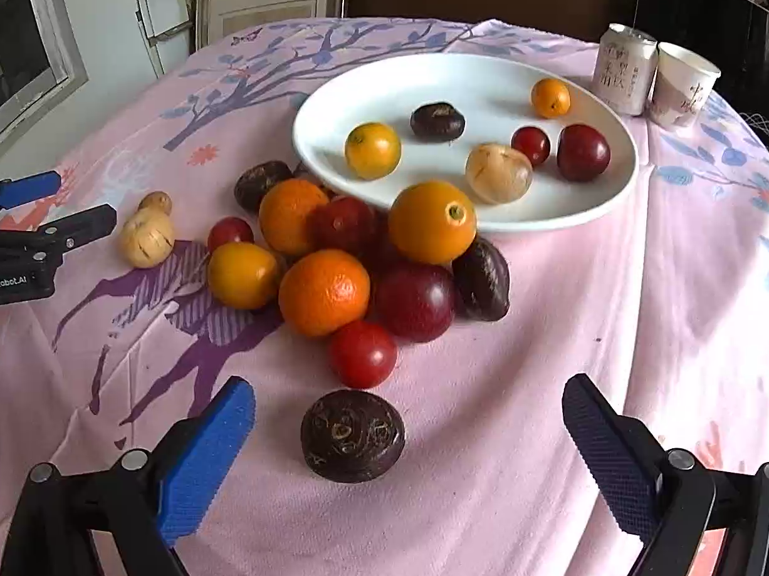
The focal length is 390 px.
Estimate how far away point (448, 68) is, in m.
0.339
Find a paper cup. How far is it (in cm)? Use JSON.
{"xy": [684, 82], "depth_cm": 27.2}
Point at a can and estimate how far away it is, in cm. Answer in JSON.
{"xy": [628, 54], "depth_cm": 28.7}
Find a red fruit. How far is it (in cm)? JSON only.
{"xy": [360, 351], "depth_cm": 15.9}
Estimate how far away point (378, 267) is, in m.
0.183
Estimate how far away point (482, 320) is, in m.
0.181
